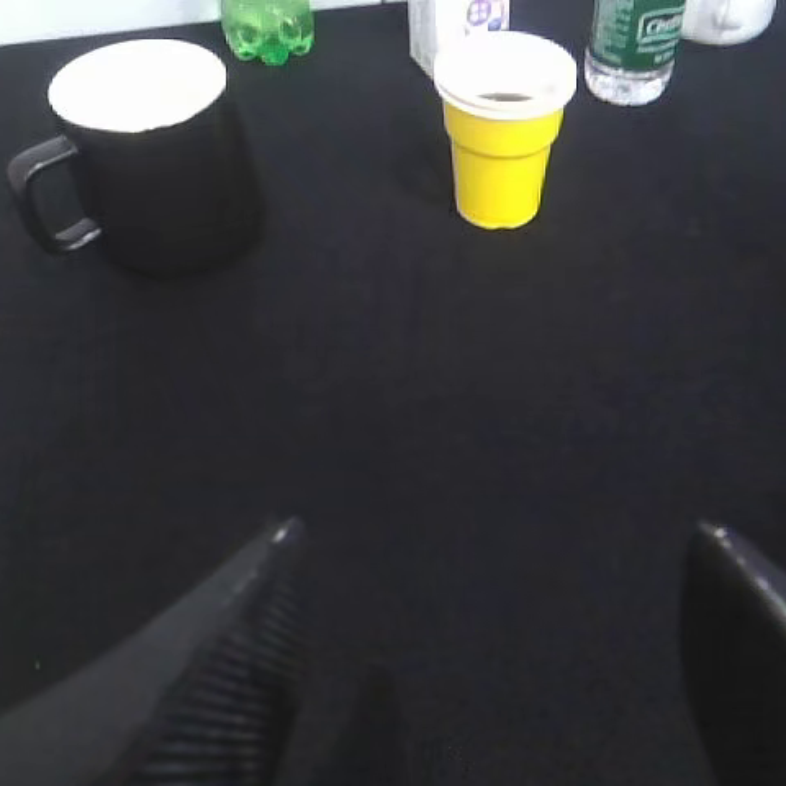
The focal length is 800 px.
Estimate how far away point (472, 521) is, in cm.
32.6
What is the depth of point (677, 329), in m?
0.40
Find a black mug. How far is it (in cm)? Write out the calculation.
Location: (148, 148)
Endpoints: (95, 50), (163, 277)
Apparent span = √((163 − 95)² + (277 − 50)²) = 237 px
Real span ≈ 11.5 cm
Distance = focal length × real span ÷ apparent span = 800 × 11.5 ÷ 237 = 38.8 cm
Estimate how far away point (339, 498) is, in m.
0.33
